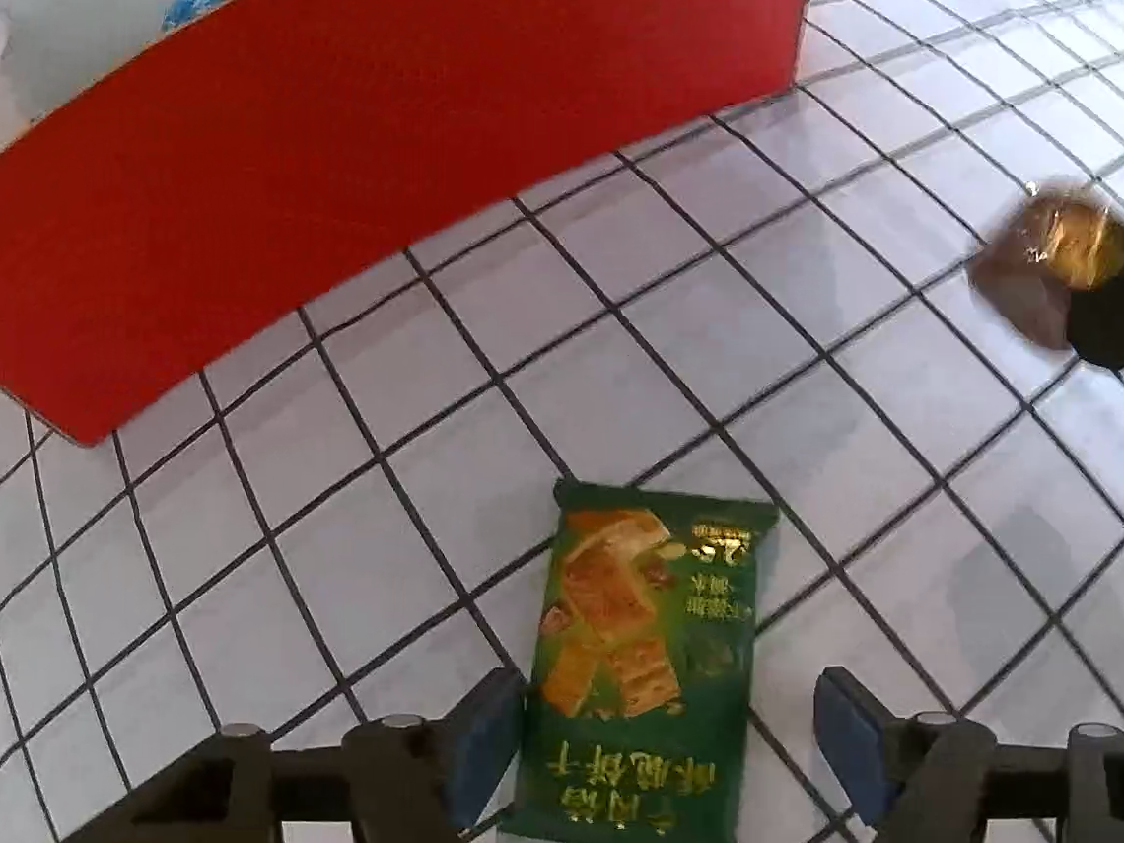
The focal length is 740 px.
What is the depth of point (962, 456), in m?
0.185
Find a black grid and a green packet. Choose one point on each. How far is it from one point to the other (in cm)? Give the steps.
Black grid: pixel (416, 394), depth ≈ 19.1 cm
Green packet: pixel (635, 720), depth ≈ 14.9 cm
Gap in the image plane ≈ 9.7 cm
Depth gap = 19.1 - 14.9 = 4.2 cm
Total distance = √(gap in the image plane² + depth gap²) = √(9.7² + 4.2²) = 10.6 cm
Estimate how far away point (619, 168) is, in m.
0.221
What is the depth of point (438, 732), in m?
0.098
